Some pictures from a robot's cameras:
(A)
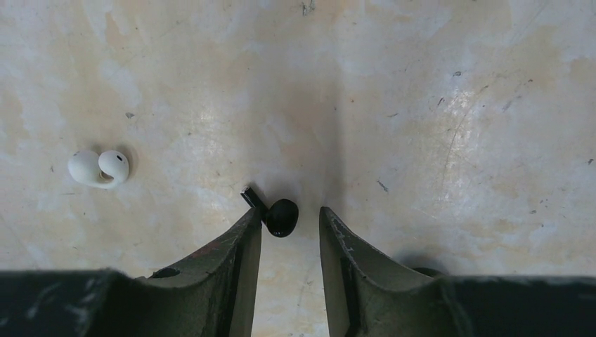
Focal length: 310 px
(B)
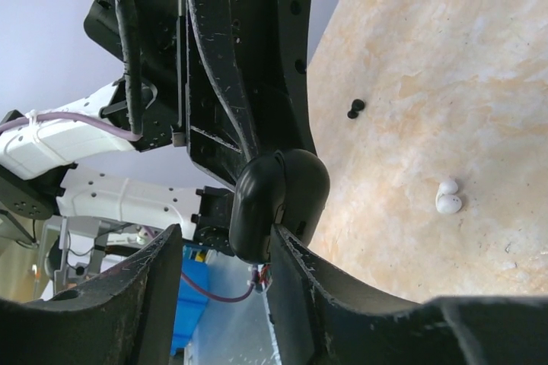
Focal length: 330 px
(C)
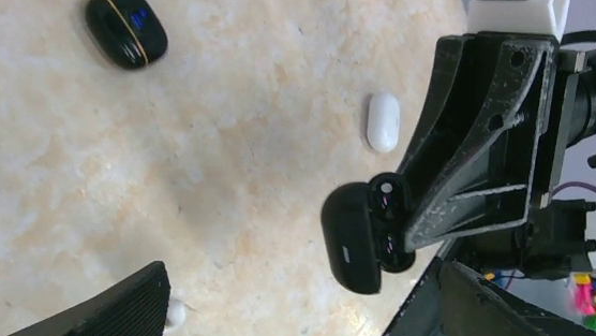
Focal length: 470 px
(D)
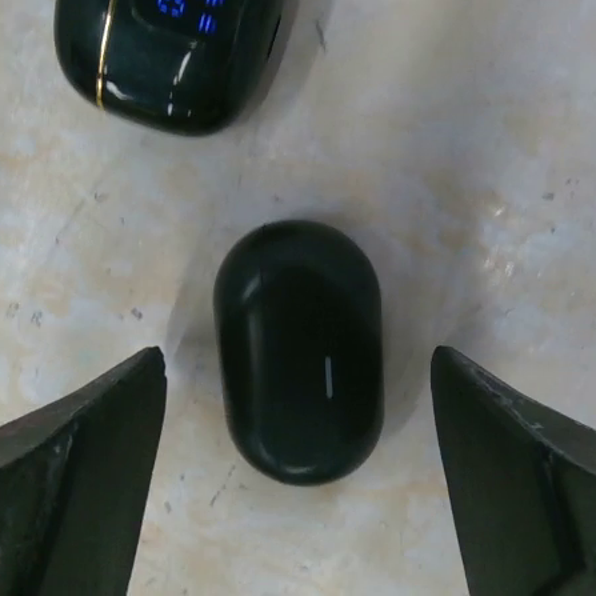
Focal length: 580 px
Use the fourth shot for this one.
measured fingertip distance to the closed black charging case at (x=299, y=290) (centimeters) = 2.9
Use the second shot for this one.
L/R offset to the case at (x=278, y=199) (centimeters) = 2.2 to the right
